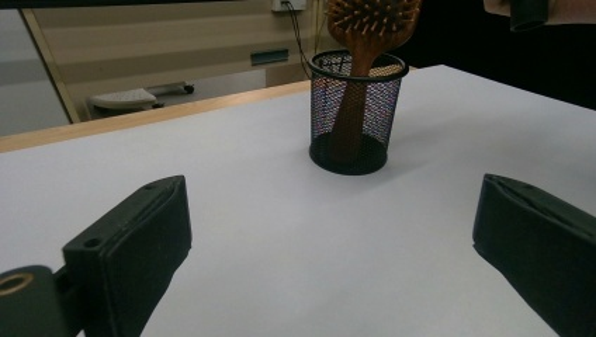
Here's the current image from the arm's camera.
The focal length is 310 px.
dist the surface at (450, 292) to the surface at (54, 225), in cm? Roughly 29.0 cm.
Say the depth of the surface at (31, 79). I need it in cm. The camera is 106.5 cm from the surface at (31, 79).
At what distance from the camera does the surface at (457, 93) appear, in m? It's roughly 0.489 m from the lens.
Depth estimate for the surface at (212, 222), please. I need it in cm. About 24.0 cm.
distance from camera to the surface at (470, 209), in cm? Approximately 25.9 cm.
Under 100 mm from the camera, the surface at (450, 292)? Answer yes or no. No.
